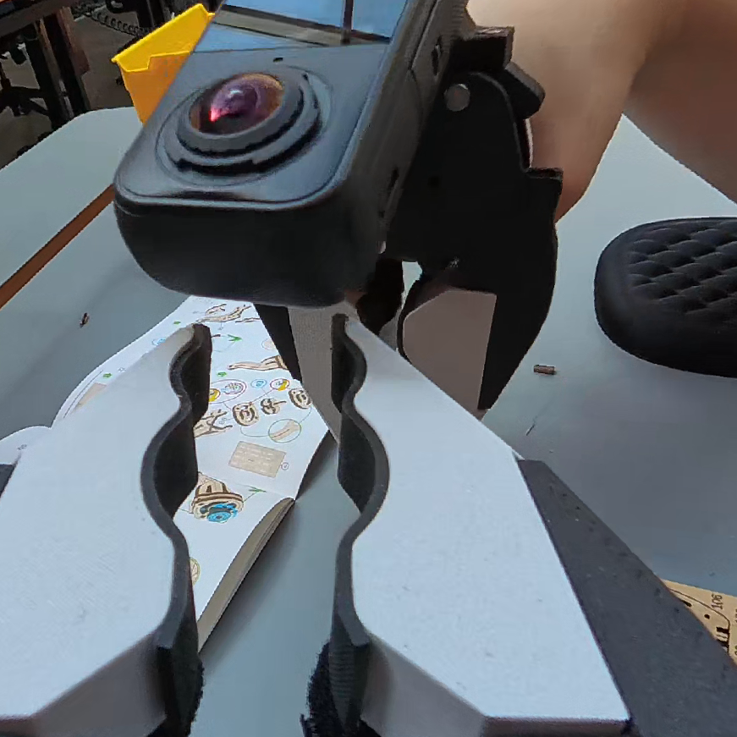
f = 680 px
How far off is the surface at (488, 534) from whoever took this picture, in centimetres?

8.5

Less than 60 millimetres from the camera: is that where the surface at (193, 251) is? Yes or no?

No

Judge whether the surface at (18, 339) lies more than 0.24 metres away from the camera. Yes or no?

Yes

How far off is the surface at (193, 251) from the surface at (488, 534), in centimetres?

6.2

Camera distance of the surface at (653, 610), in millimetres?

78

